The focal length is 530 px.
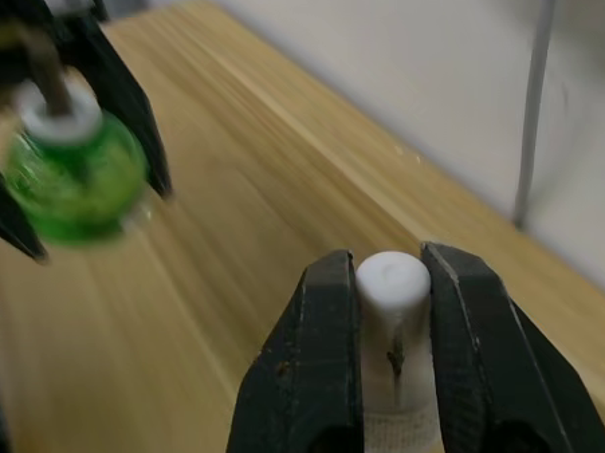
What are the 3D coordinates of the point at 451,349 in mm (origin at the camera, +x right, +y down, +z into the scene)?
(21, 17, 72)

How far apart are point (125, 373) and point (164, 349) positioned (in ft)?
0.071

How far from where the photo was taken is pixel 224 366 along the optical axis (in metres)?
0.273

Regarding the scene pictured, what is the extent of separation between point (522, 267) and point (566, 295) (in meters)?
0.028

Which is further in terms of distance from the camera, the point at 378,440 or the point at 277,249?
the point at 277,249

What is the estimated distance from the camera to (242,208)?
354mm

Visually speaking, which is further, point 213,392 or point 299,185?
point 299,185

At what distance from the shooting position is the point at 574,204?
27.2cm

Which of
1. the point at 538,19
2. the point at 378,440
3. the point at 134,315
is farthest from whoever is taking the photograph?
the point at 134,315

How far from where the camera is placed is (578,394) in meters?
0.062

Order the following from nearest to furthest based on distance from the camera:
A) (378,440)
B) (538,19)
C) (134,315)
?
1. (378,440)
2. (538,19)
3. (134,315)

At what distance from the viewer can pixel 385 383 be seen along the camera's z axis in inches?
3.68

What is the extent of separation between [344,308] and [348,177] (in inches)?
11.65

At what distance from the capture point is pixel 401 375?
92 millimetres

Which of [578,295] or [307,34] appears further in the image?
[307,34]

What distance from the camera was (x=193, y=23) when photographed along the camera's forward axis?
579 mm

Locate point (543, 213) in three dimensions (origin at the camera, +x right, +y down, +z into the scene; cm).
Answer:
(14.0, -0.7, 29.6)

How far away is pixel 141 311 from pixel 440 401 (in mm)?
255

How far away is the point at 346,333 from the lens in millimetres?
70

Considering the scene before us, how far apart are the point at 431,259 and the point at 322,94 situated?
37.5 cm

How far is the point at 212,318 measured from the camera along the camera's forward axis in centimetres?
29.5

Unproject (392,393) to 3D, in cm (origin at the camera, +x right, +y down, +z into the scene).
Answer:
(1.6, 3.0, 9.4)
